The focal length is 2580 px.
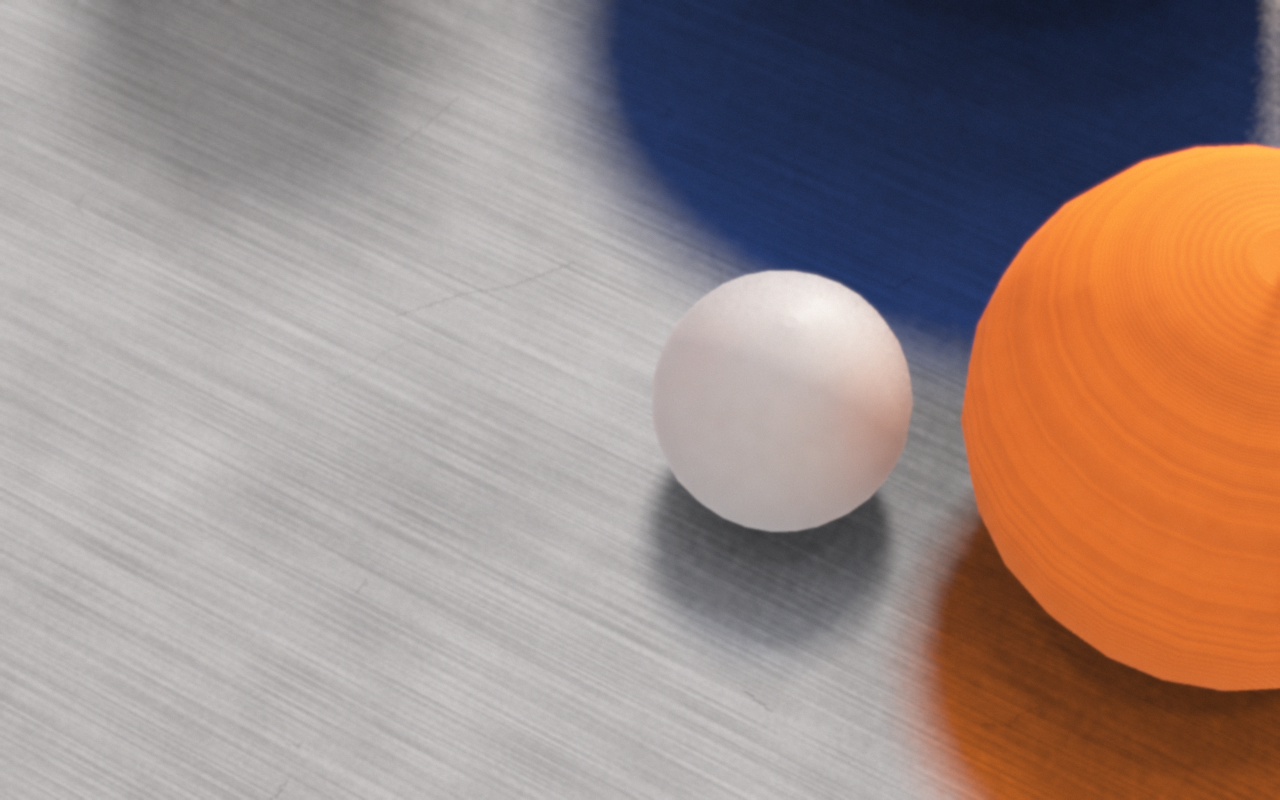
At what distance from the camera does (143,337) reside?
42.4cm

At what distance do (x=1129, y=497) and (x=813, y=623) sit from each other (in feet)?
0.22

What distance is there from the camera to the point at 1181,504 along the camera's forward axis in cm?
34.0

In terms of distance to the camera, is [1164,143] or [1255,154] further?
[1164,143]

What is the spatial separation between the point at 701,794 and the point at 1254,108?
0.17 metres

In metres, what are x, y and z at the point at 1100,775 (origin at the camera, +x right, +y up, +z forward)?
(0.068, -0.055, 0.381)

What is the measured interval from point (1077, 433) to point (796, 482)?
4.9cm

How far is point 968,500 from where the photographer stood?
40.9 centimetres

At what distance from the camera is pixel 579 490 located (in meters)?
0.41

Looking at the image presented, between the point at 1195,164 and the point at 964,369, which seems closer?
the point at 1195,164

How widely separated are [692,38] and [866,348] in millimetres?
105

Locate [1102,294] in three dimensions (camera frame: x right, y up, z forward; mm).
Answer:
(63, 14, 349)

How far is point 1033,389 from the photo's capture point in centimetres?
35.3

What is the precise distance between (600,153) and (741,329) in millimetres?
80

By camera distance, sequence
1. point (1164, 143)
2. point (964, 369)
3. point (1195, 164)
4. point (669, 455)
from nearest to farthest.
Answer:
point (1195, 164), point (669, 455), point (964, 369), point (1164, 143)

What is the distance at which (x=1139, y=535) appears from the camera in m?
0.34

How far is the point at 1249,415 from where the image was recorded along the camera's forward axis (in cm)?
33.6

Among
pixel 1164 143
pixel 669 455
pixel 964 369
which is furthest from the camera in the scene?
pixel 1164 143

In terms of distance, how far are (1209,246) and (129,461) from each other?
17.2 centimetres

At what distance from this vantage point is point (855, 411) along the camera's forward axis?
377mm

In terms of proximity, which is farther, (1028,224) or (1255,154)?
(1028,224)

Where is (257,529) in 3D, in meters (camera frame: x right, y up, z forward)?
(-0.060, -0.020, 0.403)

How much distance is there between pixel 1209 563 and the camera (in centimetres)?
34.1
